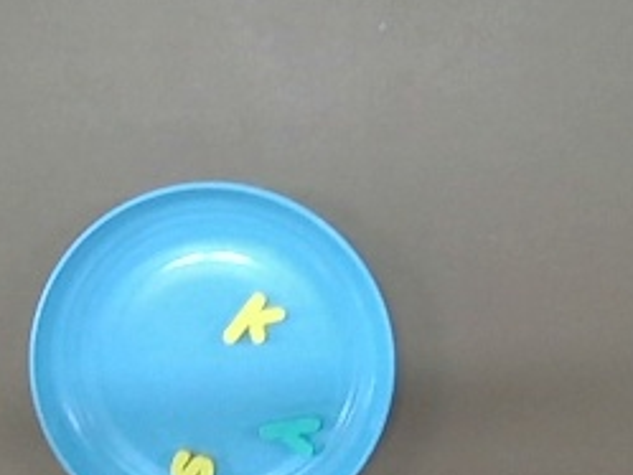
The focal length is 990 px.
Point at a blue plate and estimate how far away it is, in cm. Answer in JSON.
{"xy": [209, 328], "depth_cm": 54.8}
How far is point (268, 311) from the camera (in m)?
0.54
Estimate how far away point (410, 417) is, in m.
0.56
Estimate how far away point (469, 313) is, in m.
0.55
